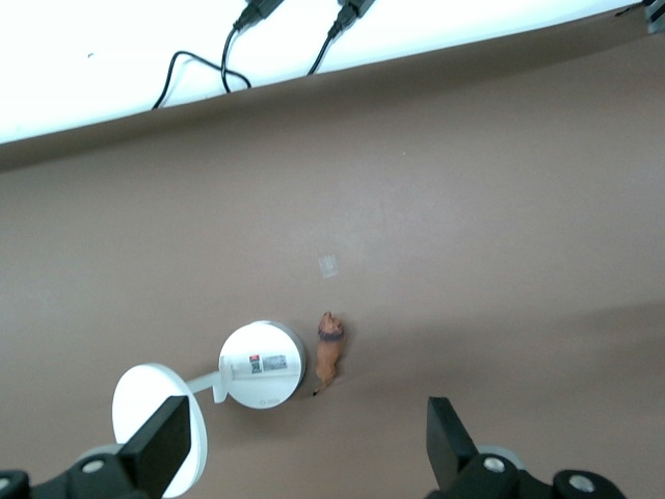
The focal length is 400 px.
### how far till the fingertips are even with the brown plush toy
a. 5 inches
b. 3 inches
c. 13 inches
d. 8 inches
c.

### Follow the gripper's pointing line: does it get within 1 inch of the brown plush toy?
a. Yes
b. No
b.

